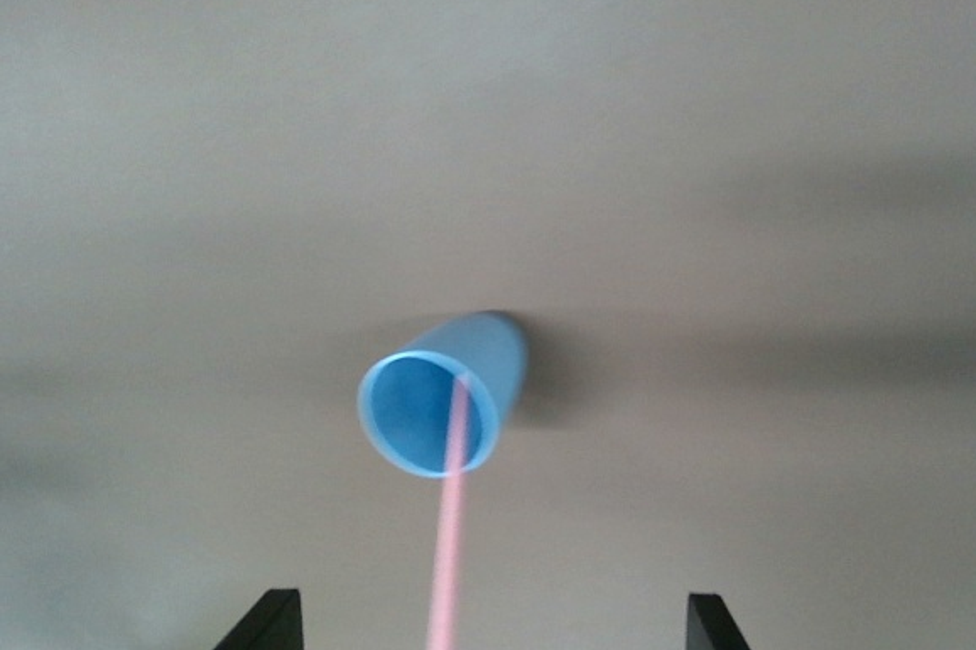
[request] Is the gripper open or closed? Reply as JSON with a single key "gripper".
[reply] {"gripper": "open"}
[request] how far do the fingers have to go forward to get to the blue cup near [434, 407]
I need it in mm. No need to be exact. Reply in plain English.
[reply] About 271 millimetres along the axis.
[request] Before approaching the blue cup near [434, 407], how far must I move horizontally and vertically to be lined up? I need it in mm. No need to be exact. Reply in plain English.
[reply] Roughly 59 millimetres left and 3 millimetres up.
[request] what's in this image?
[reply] A wrist-camera view of a blue cup on a plain grey surface, with a thin pink stick-like object extending from the bottom edge of the frame to the cup and two dark gripper fingertips at the bottom.
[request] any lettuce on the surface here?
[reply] No, there's no lettuce in view.
